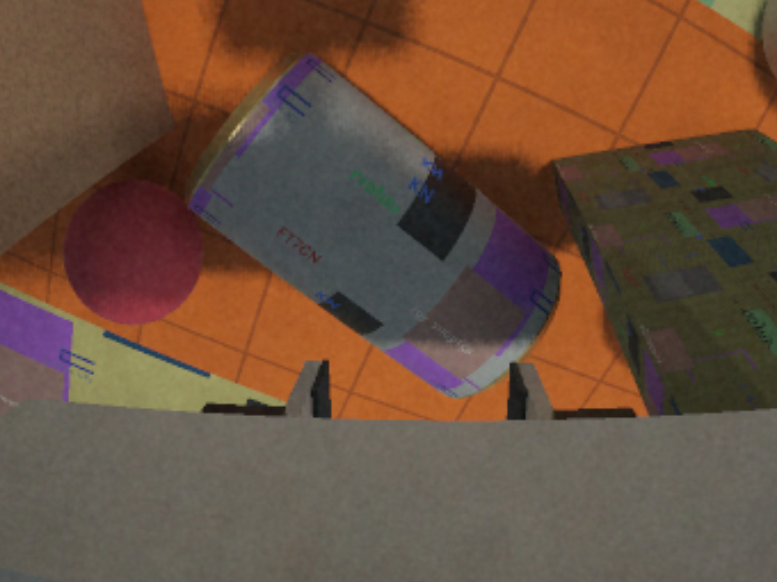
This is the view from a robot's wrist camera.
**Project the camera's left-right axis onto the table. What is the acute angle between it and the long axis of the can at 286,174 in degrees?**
39°

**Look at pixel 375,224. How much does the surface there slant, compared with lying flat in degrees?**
23°

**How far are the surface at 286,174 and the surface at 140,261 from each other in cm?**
7.1 cm

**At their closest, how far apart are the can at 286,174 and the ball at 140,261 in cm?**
1.3 cm

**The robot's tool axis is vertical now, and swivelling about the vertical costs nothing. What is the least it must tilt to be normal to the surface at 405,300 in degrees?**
1°

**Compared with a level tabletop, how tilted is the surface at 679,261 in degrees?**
90°

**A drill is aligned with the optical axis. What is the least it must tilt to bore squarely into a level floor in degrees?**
29°

